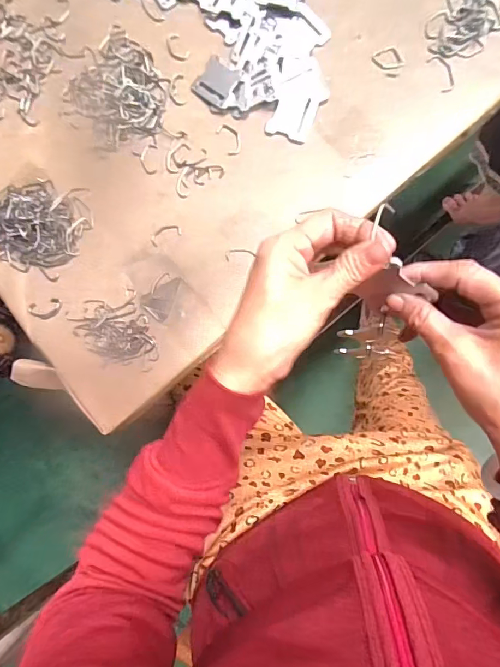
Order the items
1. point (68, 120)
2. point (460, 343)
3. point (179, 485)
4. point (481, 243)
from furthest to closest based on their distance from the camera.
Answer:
point (481, 243) > point (68, 120) > point (179, 485) > point (460, 343)

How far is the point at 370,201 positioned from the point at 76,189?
1.042 ft

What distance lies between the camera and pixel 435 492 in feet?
1.485

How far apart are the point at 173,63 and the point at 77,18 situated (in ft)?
0.455

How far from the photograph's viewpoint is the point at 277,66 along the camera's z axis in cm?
47.2

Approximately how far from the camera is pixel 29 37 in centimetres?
52.8

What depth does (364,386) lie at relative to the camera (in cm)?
74.9

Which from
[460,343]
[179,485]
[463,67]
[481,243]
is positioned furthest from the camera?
[481,243]

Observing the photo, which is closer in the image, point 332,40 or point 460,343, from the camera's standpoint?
point 460,343

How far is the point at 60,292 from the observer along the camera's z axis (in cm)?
47.2

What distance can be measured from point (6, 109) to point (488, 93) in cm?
52.6

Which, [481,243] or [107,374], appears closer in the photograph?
[107,374]

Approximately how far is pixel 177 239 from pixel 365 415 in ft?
1.298

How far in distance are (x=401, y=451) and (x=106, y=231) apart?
42.8 centimetres

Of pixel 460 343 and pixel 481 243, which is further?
pixel 481 243

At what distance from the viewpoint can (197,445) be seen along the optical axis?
0.276 m

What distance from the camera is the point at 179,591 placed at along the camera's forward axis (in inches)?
12.36

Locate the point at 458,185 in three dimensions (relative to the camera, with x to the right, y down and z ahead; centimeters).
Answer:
(52.3, -36.9, 110.0)

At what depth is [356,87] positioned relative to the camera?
46.3 centimetres

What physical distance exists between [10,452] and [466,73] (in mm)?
1386

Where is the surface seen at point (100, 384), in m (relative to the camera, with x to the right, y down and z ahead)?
(-0.157, 0.054, 0.452)

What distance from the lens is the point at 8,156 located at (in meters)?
0.507

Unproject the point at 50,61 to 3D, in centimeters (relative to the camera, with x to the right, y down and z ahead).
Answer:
(-22.9, -31.1, 51.9)
